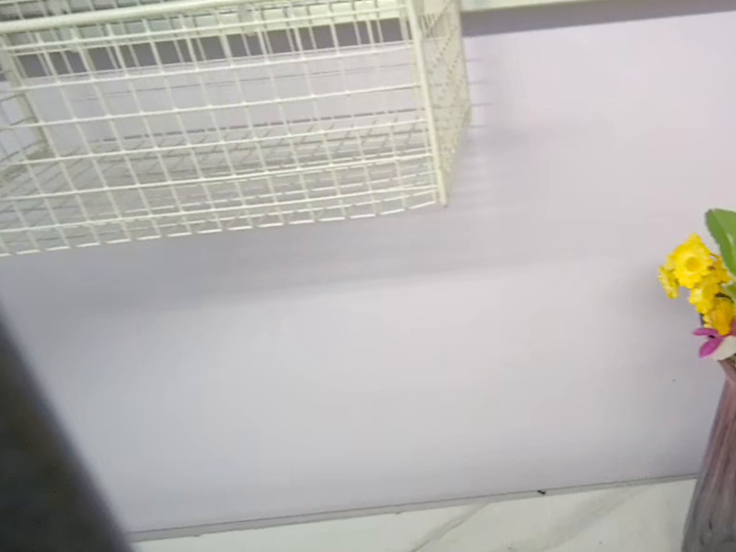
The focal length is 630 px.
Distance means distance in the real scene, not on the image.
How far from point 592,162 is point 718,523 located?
0.812 ft

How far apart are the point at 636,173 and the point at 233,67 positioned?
0.265 metres

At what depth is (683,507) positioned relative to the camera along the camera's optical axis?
464mm

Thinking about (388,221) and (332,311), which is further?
(332,311)

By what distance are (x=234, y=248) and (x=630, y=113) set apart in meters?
0.296

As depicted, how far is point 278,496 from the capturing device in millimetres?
601

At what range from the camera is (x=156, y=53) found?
0.433 m

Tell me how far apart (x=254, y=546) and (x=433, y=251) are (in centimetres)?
28.7

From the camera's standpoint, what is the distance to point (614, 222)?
431 millimetres

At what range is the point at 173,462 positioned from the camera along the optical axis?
1.976ft

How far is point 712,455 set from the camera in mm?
373

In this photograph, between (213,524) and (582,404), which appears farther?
(213,524)

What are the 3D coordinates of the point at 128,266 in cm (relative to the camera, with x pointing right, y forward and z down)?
(-16.1, 52.5, -0.4)

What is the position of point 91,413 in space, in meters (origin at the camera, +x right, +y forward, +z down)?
(-0.212, 0.593, 0.107)

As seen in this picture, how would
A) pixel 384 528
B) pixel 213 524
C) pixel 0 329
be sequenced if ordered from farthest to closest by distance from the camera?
pixel 213 524 → pixel 384 528 → pixel 0 329

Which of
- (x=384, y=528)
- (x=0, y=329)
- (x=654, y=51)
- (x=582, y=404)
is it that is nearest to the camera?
(x=0, y=329)

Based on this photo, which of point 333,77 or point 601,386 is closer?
point 333,77

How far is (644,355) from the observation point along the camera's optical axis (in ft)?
1.549

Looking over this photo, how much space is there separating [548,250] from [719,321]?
0.174m

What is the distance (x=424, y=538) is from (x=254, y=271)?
0.241 metres

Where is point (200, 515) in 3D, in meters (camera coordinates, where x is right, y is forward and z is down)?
(-0.141, 0.624, 0.204)

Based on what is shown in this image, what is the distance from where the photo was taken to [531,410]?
514 millimetres

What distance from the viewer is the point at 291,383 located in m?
0.545
